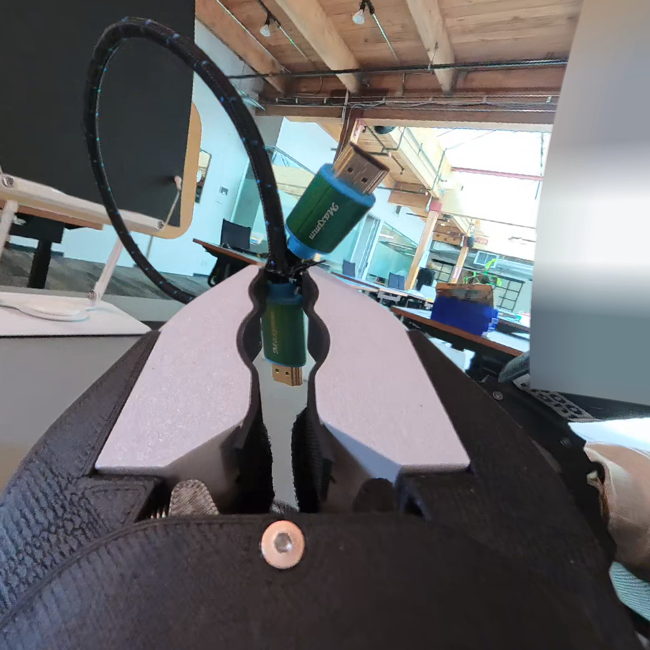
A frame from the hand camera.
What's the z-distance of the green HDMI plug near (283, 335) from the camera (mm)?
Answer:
136 mm.
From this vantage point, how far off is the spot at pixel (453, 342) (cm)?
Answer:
193.3 cm.
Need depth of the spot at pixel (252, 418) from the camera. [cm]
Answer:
7.2 cm.
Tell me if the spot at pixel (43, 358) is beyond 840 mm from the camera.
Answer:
No.
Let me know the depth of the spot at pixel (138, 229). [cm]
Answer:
48.4 cm.
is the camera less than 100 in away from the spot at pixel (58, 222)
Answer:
Yes.
